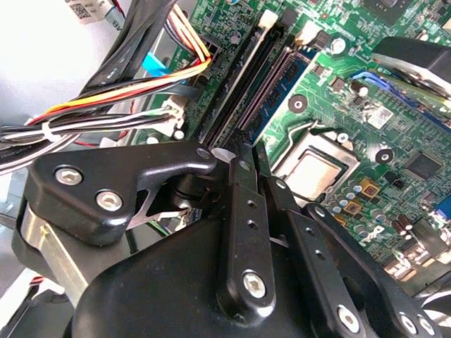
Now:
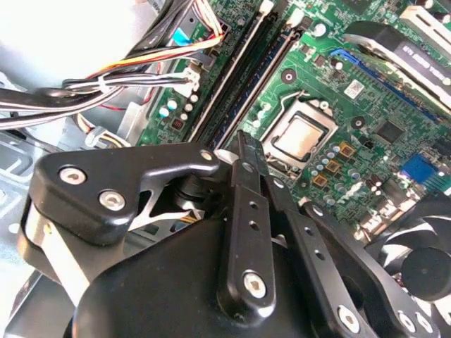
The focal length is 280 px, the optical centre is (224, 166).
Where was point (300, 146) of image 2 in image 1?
[313, 187]
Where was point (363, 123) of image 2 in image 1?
[390, 157]
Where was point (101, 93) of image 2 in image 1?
[50, 142]
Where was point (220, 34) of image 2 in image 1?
[207, 57]
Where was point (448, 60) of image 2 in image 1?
out of view
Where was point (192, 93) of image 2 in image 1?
[176, 130]
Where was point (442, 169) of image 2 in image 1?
out of view
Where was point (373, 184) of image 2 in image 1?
[401, 226]
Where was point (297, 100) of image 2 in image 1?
[308, 132]
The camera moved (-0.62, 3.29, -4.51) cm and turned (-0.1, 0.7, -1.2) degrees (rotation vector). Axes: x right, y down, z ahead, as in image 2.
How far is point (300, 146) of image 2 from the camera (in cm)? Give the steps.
Same point in image 1: (313, 187)
Lens distortion: small
With the camera's turn undone = (313, 187) rotated by (0.1, -0.7, 1.2) degrees = (309, 188)
Shift in y = 188 - 146 = 42 px
Pixels from centre = 188 - 166 = 22 px
Depth = (focal length * move down - pixels from centre * move ahead) / shift = (280 * 3.29 - 22 * (-4.51)) / 42 = (921.2 - (-99.22)) / 42 = 1020.42 / 42 = 24.3 cm
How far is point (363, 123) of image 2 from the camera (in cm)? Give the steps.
Same point in image 1: (390, 157)
Lens distortion: small
With the camera's turn undone = (390, 157) rotated by (0.1, -0.7, 1.2) degrees = (386, 160)
Shift in y = 160 - 123 = 37 px
Pixels from centre = 160 - 166 = -6 px
Depth = (focal length * move down - pixels from centre * move ahead) / shift = (280 * 3.29 - (-6) * (-4.51)) / 37 = (921.2 - 27.06) / 37 = 894.14 / 37 = 24.2 cm
